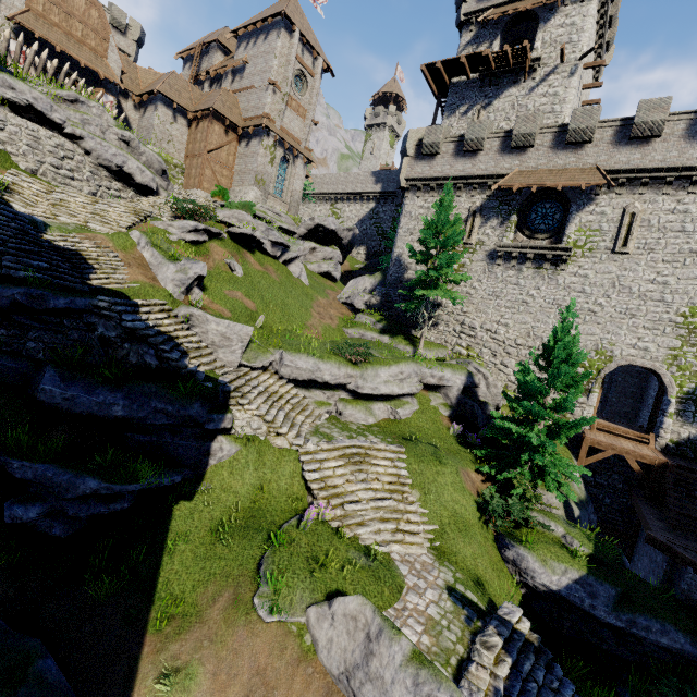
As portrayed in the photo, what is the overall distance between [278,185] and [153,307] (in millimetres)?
24660

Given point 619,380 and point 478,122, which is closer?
point 478,122

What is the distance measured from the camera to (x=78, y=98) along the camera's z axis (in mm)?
18375

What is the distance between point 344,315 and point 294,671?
21.0 m

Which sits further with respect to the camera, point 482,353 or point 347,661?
point 482,353

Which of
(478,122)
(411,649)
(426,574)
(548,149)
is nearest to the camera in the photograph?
(411,649)

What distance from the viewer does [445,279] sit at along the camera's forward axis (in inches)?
870

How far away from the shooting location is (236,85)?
3241cm

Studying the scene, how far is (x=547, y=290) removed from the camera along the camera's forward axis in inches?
830

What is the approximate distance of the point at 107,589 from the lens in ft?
26.2

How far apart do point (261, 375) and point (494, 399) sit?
12333mm

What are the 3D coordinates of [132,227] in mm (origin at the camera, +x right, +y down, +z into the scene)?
(-9954, -5591, 16047)

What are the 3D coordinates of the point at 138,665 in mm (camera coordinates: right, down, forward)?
(-4122, 6241, 6852)

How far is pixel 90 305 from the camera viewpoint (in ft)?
32.3

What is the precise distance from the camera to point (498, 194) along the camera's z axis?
22797 mm

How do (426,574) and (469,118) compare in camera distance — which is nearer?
(426,574)

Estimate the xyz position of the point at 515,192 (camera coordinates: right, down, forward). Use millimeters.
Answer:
(10666, -9971, 22234)

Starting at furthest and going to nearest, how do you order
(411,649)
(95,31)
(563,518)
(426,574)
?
(95,31)
(563,518)
(426,574)
(411,649)

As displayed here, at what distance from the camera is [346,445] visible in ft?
42.4

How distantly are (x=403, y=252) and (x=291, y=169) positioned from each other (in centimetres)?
1565

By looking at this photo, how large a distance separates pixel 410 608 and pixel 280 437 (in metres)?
6.16

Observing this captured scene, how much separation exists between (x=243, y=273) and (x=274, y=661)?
1740cm

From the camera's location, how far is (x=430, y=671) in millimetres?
6180
